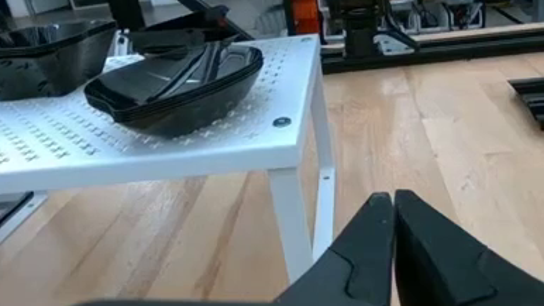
(1) Report the point-to-point distance between point <133, 158> and point <489, 230>. [centimetres] Reply in plain English.
Solution: Point <133, 158> and point <489, 230> sit about 25.8 centimeters from each other.
(2) From the camera's point of view, is point <516, 260> more than 70 centimeters away? Yes or no?
Solution: no
(3) How far off is point <117, 81> from whoever took this picture, in centimetres? Reply in plain English.
Solution: The range from the camera to point <117, 81> is 24.6 centimeters.
(4) distance camera point <133, 158>
[centimetres] Reply in plain English.
Solution: The distance from the camera to point <133, 158> comes out to 23.2 centimeters.
